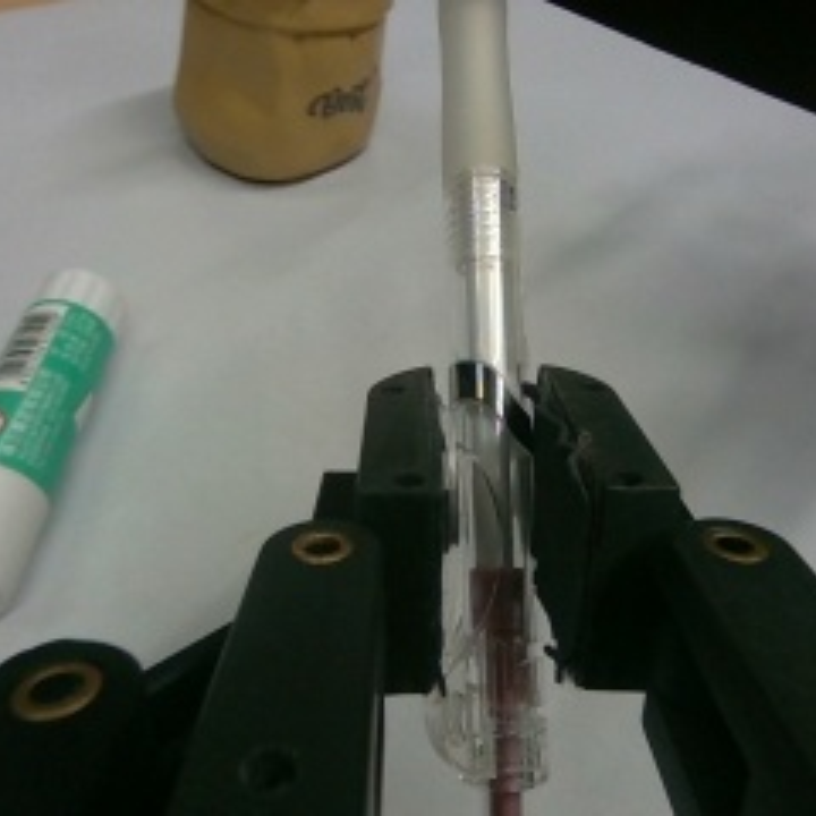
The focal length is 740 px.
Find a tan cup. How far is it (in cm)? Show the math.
Position in the image: (277, 79)
Edge pixels: (175, 90), (379, 90)
Apparent size = 379 - 175 = 204 px
Physical size ≈ 7.9 cm
Depth = focal length · physical size / apparent size = 740 · 7.9 / 204 = 28.7 cm
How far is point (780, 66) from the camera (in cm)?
74.2
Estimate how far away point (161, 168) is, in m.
0.29
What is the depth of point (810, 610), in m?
0.06
